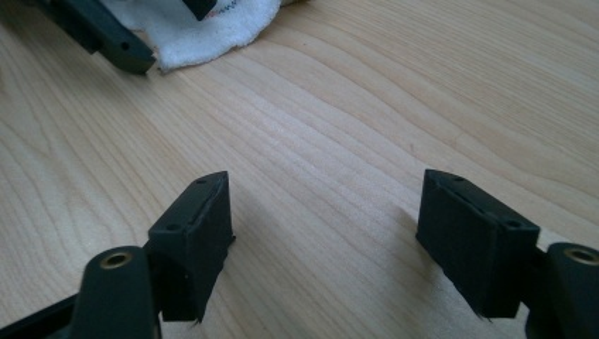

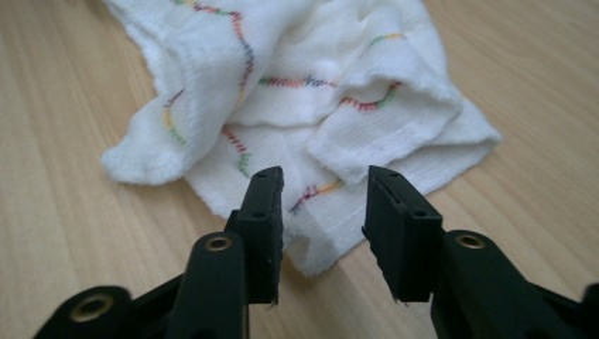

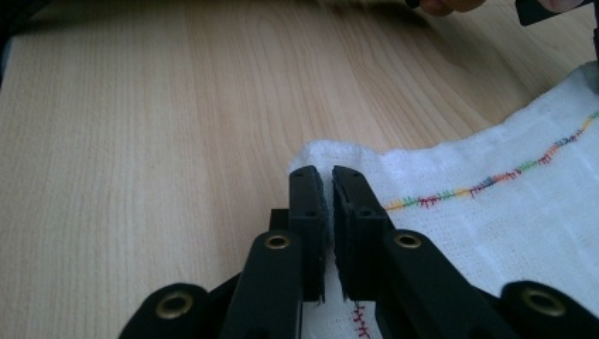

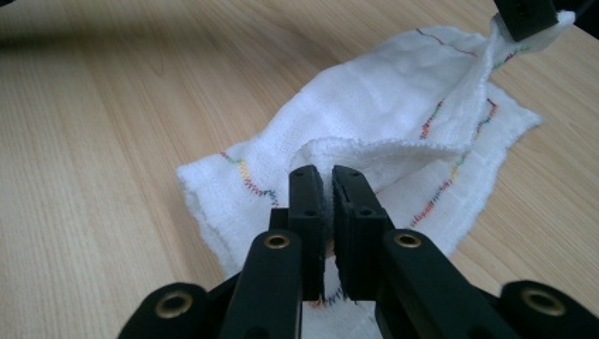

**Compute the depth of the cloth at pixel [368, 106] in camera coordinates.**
roughly 8.4 inches

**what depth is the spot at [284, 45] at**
roughly 10.4 inches

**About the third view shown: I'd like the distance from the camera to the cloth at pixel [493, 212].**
roughly 5.5 inches

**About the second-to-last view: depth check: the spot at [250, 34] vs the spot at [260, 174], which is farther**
the spot at [250, 34]

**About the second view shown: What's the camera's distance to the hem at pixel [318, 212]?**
roughly 5.4 inches

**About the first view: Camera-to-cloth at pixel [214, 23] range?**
roughly 6.2 inches

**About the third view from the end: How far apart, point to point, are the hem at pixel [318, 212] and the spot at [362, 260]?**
roughly 1.1 inches

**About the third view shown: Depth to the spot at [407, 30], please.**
roughly 8.5 inches

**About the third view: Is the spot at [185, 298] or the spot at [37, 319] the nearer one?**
the spot at [185, 298]

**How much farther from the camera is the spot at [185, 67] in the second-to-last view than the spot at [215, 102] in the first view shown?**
1.1 inches

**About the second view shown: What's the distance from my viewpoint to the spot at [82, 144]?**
roughly 5.8 inches

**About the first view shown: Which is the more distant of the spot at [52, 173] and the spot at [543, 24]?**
the spot at [543, 24]

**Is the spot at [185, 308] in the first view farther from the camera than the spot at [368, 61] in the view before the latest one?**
no

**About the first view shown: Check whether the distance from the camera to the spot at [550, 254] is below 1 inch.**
no

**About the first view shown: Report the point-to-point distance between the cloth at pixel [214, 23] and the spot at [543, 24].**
roughly 6.9 inches

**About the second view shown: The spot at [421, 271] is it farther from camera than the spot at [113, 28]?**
no

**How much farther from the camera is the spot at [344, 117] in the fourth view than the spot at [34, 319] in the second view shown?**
3.8 inches

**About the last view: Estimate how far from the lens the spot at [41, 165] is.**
roughly 6.7 inches

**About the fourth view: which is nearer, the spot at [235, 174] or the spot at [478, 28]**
the spot at [235, 174]

